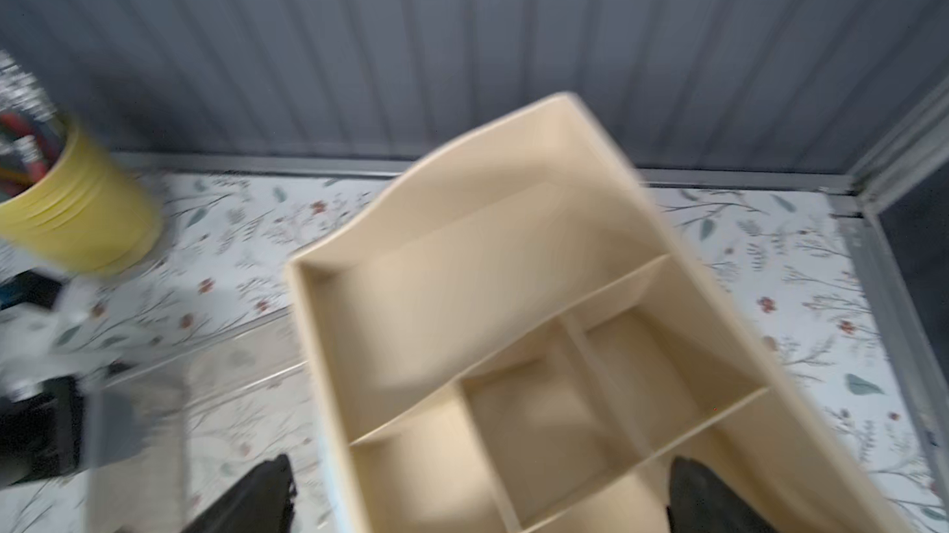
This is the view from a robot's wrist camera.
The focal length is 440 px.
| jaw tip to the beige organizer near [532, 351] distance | 106 millimetres |
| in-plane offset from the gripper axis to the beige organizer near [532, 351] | 20 millimetres right / 44 millimetres down |
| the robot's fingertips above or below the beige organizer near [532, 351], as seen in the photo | below |
